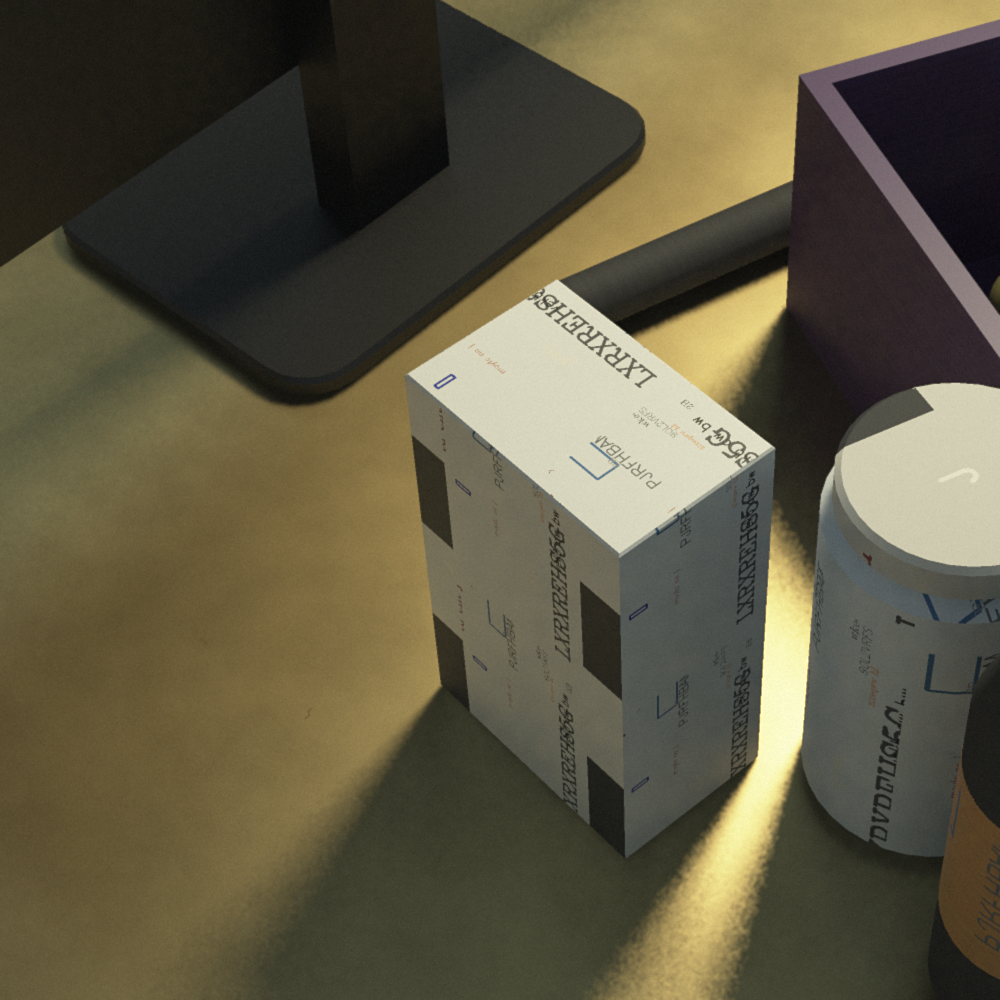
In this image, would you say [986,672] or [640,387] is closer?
[986,672]

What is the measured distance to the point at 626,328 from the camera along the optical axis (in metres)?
0.967

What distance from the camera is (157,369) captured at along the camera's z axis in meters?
0.966

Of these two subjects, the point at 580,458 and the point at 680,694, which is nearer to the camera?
the point at 580,458

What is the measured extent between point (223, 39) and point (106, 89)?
0.191 feet

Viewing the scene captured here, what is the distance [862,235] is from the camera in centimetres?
86.7

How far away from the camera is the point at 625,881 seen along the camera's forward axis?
2.611 feet

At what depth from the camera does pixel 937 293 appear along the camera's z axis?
0.815 m

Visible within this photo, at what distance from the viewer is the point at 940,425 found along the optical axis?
28.28 inches

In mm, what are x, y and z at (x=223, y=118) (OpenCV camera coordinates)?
(-123, -170, 1052)

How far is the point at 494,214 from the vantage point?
1.002 meters

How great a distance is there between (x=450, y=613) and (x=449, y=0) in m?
0.413

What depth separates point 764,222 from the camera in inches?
38.22

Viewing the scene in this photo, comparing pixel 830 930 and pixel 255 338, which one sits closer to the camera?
pixel 830 930

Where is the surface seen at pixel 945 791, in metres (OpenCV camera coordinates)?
(0.143, 0.094, 0.760)

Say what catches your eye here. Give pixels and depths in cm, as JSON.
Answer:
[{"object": "monitor", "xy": [252, 183], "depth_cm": 102.3}]

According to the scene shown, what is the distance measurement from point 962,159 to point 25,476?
1.279 feet

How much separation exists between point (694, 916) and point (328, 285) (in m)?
0.327
